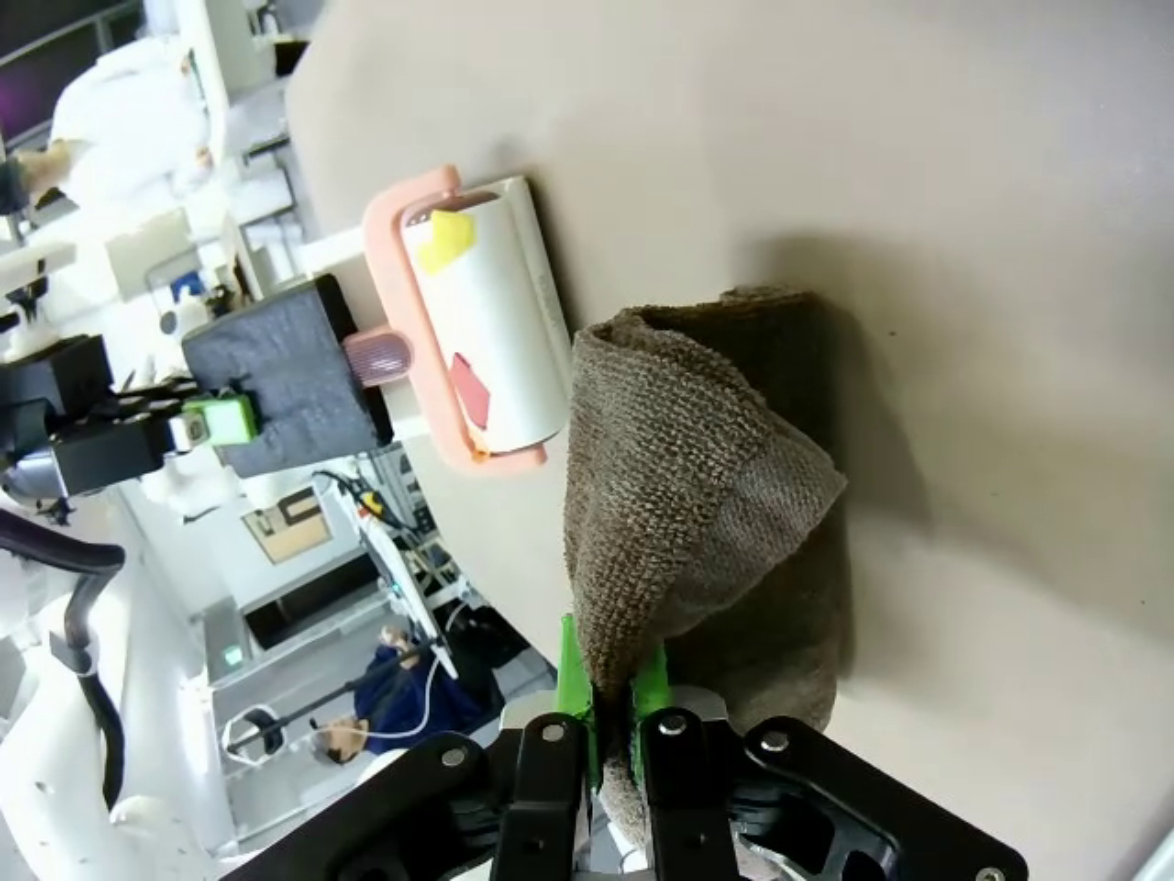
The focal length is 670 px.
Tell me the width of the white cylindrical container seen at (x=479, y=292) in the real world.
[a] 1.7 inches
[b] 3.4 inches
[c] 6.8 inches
a
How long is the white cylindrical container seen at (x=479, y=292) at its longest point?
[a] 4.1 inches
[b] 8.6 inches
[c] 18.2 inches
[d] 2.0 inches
a
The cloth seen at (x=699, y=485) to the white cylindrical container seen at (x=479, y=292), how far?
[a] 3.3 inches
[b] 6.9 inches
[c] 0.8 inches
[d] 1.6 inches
b
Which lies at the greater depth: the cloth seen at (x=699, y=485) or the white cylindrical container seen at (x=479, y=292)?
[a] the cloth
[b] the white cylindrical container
b
